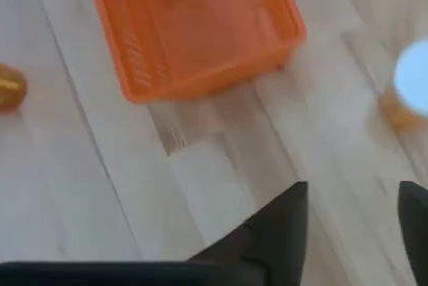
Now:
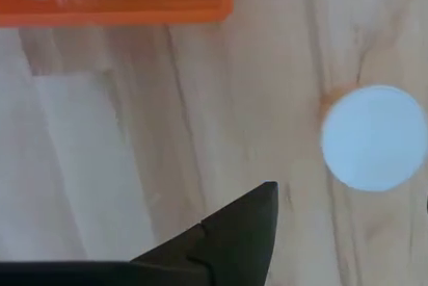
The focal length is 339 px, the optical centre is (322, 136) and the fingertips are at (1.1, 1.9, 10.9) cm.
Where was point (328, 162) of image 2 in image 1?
[410, 100]
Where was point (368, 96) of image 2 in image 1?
[417, 52]
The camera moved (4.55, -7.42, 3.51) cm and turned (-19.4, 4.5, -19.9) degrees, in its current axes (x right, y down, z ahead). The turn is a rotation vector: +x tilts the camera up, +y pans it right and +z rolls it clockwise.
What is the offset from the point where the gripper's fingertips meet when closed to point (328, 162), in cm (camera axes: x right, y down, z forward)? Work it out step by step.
Match in image 1: (410, 100)
Lens distortion: small
With the camera's turn undone = (410, 100) rotated by (19.4, -4.5, 19.9) degrees = (416, 10)
Parallax in y = 10 - 162 = -152 px
Pixels from centre = 10 - 136 = -126 px
Depth = (focal length * move down - pixels from centre * move ahead) / parallax = (339 * (-7.42) - (-126) * 3.51) / (-152) = (-2515.38 - (-442.26)) / (-152) = -2073.12 / (-152) = 13.6 cm
Right of the camera = (x - centre x) * depth / focal length = (328 - 322) * 13.6 / 339 = 0.2 cm
Down from the camera = (y - centre y) * depth / focal length = (162 - 136) * 13.6 / 339 = 1.0 cm
Offset = (right, down, depth) - fingertips = (0.2, 1.0, 13.6) - (1.1, 1.9, 10.9) = (-0.9, -0.9, 2.7) cm
Between the fingers? no
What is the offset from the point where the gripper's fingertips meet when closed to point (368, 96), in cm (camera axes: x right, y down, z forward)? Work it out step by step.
Match in image 1: (417, 52)
Lens distortion: small
With the camera's turn undone = (417, 52) rotated by (19.4, -4.5, 19.9) degrees = (447, -40)
Parallax in y = -40 - 96 = -136 px
Pixels from centre = -40 - 136 = -176 px
Depth = (focal length * move down - pixels from centre * move ahead) / parallax = (339 * (-7.42) - (-176) * 3.51) / (-136) = (-2515.38 - (-617.76)) / (-136) = -1897.62 / (-136) = 14.0 cm
Right of the camera = (x - centre x) * depth / focal length = (368 - 322) * 14.0 / 339 = 1.9 cm
Down from the camera = (y - centre y) * depth / focal length = (96 - 136) * 14.0 / 339 = -1.7 cm
Offset = (right, down, depth) - fingertips = (1.9, -1.7, 14.0) - (1.1, 1.9, 10.9) = (0.8, -3.6, 3.1) cm
Between the fingers? no
